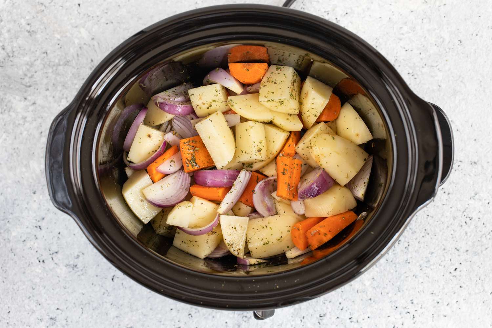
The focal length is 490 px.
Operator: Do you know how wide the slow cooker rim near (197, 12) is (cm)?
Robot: 28.9
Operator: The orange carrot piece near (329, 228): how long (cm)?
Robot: 5.4
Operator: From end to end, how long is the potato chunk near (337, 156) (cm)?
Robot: 5.6
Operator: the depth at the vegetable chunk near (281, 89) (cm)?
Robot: 49.2
